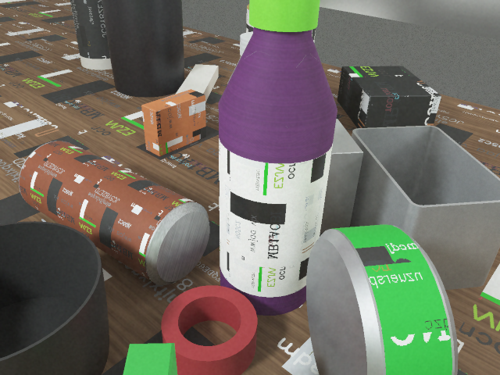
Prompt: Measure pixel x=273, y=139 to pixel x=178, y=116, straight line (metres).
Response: about 0.229 m

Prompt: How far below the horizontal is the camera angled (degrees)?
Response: about 32 degrees

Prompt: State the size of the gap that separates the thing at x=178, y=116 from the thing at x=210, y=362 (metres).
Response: about 0.189 m

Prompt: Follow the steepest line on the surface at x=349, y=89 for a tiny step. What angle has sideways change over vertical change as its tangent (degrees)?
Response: about 0 degrees

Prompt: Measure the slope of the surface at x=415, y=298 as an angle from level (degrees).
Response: about 28 degrees

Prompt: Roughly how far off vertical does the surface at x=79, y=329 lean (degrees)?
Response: about 1 degree

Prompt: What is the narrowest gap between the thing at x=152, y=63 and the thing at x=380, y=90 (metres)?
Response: about 0.192 m

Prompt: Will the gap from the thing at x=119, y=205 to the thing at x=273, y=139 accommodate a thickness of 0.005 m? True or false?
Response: true

